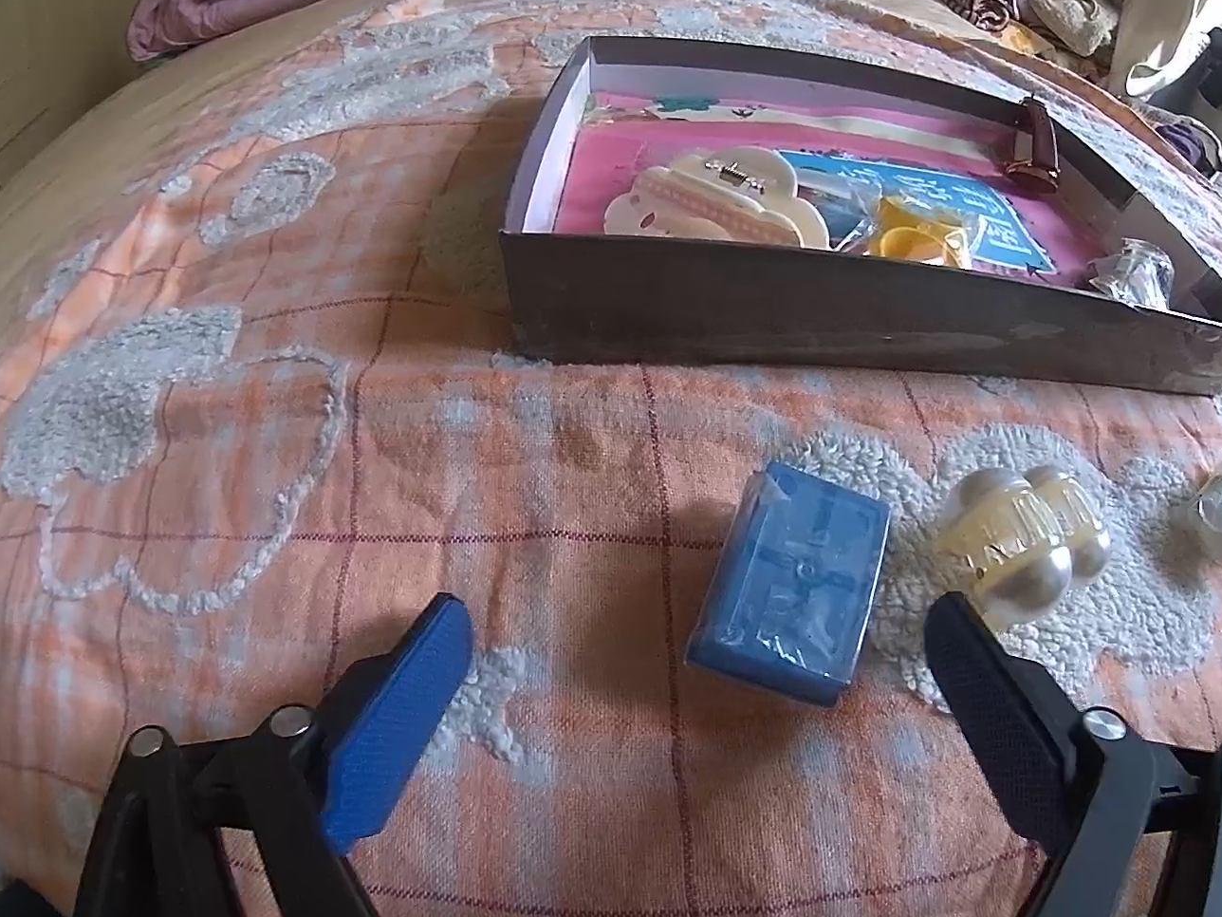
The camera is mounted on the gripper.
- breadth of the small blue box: 31 mm
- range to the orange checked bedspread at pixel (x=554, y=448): 137 mm
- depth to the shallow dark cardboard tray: 149 mm
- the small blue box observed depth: 106 mm
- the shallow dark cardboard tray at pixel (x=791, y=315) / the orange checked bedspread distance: 69 mm
